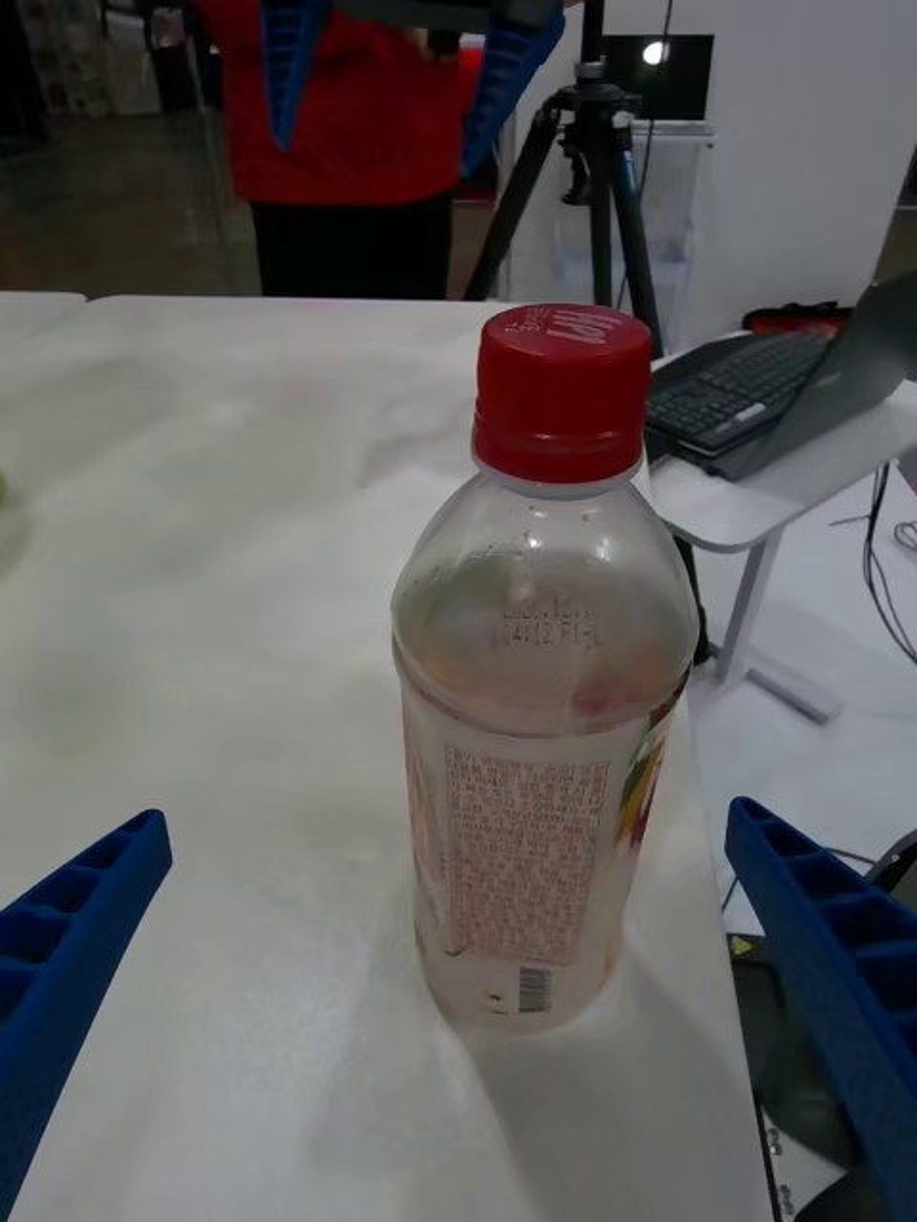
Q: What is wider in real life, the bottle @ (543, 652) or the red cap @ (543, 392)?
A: The bottle
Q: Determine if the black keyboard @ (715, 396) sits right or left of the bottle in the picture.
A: Right
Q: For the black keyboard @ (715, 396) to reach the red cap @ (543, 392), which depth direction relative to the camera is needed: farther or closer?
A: Closer
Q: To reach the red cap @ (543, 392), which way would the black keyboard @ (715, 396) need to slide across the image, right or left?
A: Left
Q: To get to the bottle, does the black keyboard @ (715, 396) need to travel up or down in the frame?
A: Down
